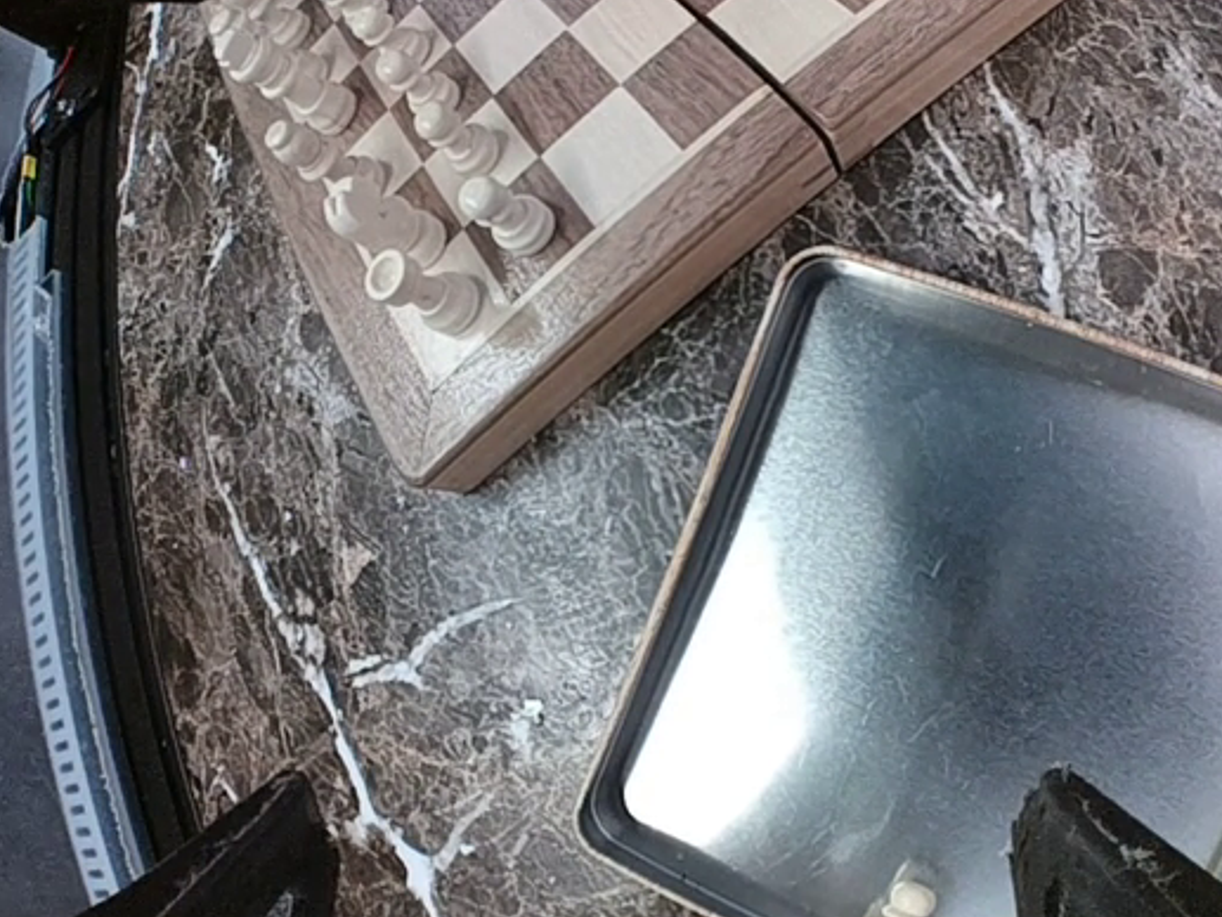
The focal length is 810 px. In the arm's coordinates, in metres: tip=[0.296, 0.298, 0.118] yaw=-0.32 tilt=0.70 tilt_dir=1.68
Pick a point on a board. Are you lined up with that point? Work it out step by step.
Board: at (689, 29)
Where the gripper would land if it went straight down: (815, 699)
Offset right in the image ≈ -0.021 m
Offset up in the image ≈ 0.175 m
Image right, in the arm's axes = (cos(yaw), sin(yaw)) = (cos(-0.32), sin(-0.32)) = (0.949, -0.315)
Image up, in the arm's axes = (-sin(yaw), cos(yaw)) = (0.315, 0.949)
Move = offset right * image right + offset up * image up = -0.021 * (0.949, -0.315) + 0.175 * (0.315, 0.949) = (0.035, 0.173) m
Target = tip + move = (0.296, 0.298) + (0.035, 0.173) = (0.331, 0.471) m
Distance to move = sqrt(0.035^2 + 0.173^2) = 0.177 m
Lined up (within 0.02 m)? 0.177 >= 0.02, so no
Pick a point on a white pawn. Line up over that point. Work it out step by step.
White pawn: at (521, 223)
Where the gripper would land if it went straight down: (815, 699)
Offset right in the image ≈ -0.065 m
Offset up in the image ≈ 0.120 m
Image right, in the arm's axes = (cos(yaw), sin(yaw)) = (cos(-0.32), sin(-0.32)) = (0.949, -0.315)
Image up, in the arm's axes = (-sin(yaw), cos(yaw)) = (0.315, 0.949)
Move = offset right * image right + offset up * image up = -0.065 * (0.949, -0.315) + 0.120 * (0.315, 0.949) = (-0.024, 0.134) m
Target = tip + move = (0.296, 0.298) + (-0.024, 0.134) = (0.272, 0.432) m
Distance to move = sqrt((-0.024)^2 + 0.134^2) = 0.136 m
Lined up before the move (within 0.02 m)? 0.136 >= 0.02, so no
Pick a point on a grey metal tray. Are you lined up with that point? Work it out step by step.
Grey metal tray: at (993, 547)
Where the gripper would land if it went straight down: (815, 699)
Offset right in the image ≈ 0.045 m
Offset up in the image ≈ 0.036 m
Image right, in the arm's axes = (cos(yaw), sin(yaw)) = (cos(-0.32), sin(-0.32)) = (0.949, -0.315)
Image up, in the arm's axes = (-sin(yaw), cos(yaw)) = (0.315, 0.949)
Move = offset right * image right + offset up * image up = 0.045 * (0.949, -0.315) + 0.036 * (0.315, 0.949) = (0.054, 0.020) m
Target = tip + move = (0.296, 0.298) + (0.054, 0.020) = (0.350, 0.318) m
Distance to move = sqrt(0.054^2 + 0.020^2) = 0.058 m
Lined up (within 0.02 m)? 0.058 >= 0.02, so no
